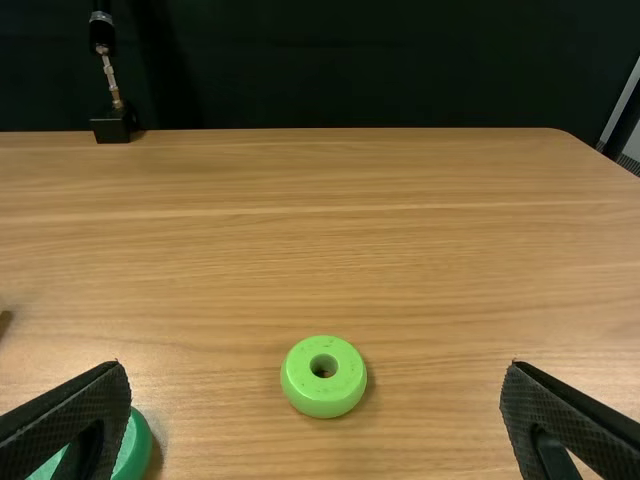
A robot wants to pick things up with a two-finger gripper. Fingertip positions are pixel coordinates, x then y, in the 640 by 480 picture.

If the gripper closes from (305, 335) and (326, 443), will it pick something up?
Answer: Yes

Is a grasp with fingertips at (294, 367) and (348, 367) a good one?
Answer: No

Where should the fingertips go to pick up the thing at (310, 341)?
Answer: [[265, 377], [381, 387]]

